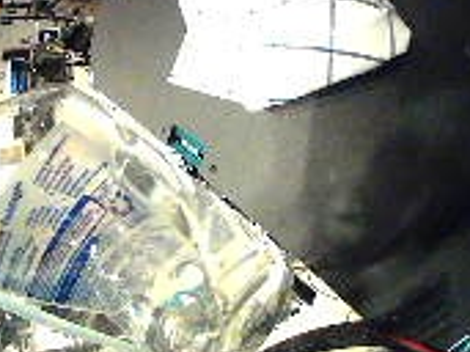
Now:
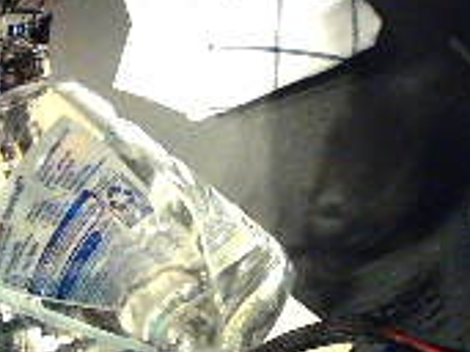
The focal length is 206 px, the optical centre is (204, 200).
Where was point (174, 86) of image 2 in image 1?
[228, 84]
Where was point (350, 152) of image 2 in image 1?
[382, 152]
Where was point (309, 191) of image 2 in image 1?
[342, 188]
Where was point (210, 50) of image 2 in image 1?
[267, 55]
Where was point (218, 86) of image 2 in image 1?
[271, 86]
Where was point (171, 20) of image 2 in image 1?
[229, 27]
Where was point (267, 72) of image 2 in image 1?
[317, 77]
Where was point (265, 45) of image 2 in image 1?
[316, 54]
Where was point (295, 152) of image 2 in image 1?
[334, 151]
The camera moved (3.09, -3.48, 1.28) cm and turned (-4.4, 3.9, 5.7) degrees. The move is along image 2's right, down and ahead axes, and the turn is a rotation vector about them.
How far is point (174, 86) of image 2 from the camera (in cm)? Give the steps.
Same point in image 1: (228, 84)
Lens distortion: too large to triangulate
Depth ~ 20.4 cm
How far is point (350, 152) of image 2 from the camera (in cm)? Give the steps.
Same point in image 1: (382, 152)
Lens distortion: too large to triangulate
Depth ~ 15.6 cm
